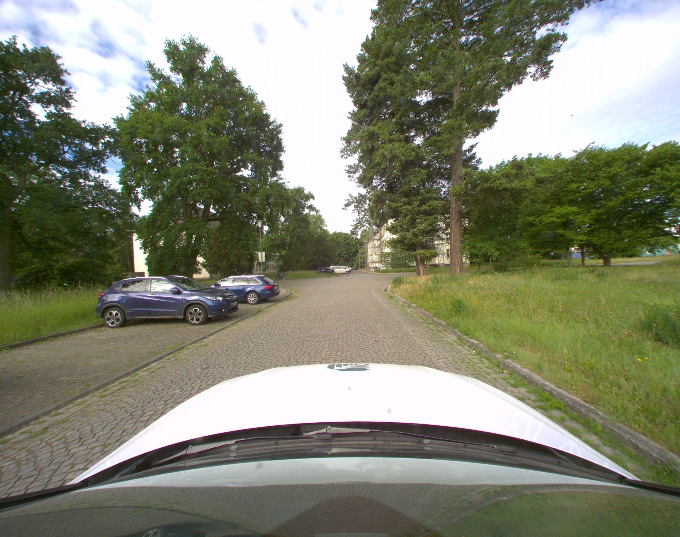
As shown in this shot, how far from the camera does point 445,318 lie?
6446 mm

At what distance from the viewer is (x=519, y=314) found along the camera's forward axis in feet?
18.1

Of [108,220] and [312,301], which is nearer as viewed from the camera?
[312,301]

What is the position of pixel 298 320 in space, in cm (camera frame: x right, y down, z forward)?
(-142, 160, 777)

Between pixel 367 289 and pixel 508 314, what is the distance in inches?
457

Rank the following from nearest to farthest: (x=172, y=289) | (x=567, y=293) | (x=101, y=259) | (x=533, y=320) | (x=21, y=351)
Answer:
(x=533, y=320) → (x=21, y=351) → (x=567, y=293) → (x=172, y=289) → (x=101, y=259)

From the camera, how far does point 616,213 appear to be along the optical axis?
77.7 feet

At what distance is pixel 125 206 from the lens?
18.6 metres

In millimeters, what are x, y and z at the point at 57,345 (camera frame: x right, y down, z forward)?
(-7122, 1914, 6308)

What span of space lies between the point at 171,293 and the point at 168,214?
22.6 metres

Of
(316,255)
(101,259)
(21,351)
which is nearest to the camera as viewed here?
(21,351)

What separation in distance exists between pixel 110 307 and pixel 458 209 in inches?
792

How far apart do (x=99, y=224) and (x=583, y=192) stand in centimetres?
3733

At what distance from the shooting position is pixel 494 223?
63.4 ft

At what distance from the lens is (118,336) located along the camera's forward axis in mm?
6978

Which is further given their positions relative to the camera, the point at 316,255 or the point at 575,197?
the point at 316,255

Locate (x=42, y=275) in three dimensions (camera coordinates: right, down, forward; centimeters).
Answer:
(-2903, 82, 2440)

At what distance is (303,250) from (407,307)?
54.4 m

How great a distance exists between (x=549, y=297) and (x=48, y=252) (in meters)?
36.2

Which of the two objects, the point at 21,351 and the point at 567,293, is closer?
the point at 21,351

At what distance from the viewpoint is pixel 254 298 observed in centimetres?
1268

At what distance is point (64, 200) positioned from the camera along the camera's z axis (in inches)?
672

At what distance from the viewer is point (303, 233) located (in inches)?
2719
